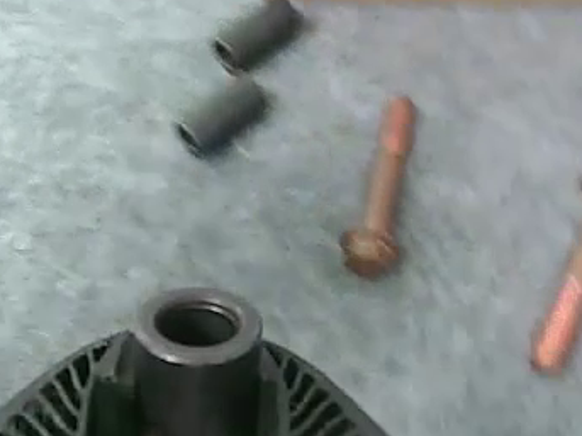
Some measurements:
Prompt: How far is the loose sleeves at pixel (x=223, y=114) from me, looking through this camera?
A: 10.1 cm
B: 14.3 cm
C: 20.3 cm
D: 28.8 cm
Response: D

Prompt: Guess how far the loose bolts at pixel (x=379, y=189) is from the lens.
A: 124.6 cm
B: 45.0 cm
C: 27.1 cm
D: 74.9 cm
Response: C

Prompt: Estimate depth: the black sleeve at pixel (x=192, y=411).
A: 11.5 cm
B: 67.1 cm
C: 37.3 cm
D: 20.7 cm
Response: A

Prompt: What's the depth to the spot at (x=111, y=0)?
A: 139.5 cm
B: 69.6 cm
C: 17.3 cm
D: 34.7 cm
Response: D

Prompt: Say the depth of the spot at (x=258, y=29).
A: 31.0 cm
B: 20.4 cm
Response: A

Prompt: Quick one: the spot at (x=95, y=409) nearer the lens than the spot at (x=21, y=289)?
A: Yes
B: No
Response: A

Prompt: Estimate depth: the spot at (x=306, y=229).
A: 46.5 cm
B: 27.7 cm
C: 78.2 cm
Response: B

